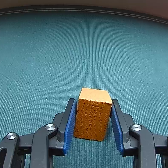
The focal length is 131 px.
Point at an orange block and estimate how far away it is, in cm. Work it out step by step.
Position in the image: (93, 113)
Opposite edges: (76, 112), (109, 116)
Size in the image = √((109 − 76)² + (116 − 112)²) = 33 px
Physical size ≈ 2.8 cm
Depth = focal length × physical size / size in the image = 131 × 2.8 / 33 = 11.1 cm
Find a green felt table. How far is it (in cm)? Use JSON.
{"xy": [92, 52], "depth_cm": 19.4}
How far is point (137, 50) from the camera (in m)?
0.211
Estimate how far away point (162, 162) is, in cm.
5.8
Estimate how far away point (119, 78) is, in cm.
16.5
